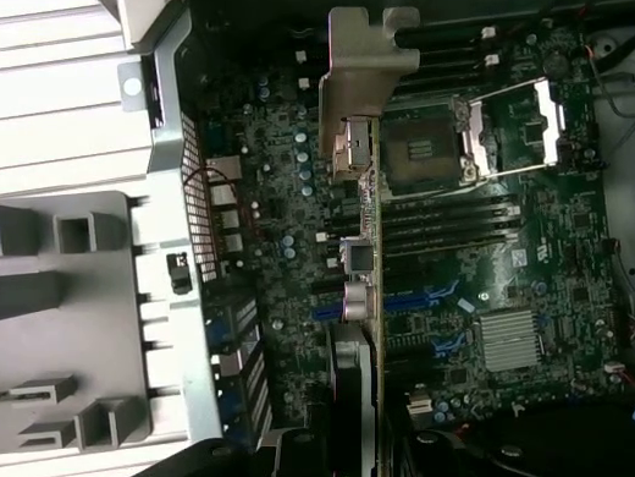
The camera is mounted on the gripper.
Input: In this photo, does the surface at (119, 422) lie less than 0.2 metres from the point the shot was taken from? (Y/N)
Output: N.
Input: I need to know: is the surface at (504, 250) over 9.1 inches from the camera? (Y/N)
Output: Y.
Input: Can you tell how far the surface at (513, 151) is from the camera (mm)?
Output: It's 377 millimetres away.
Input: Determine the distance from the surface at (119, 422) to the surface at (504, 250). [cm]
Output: Around 32.7 centimetres, point to point.
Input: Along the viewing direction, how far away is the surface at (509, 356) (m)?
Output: I'd say 0.371 metres.
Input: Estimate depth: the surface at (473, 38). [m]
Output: 0.375 metres, roughly.
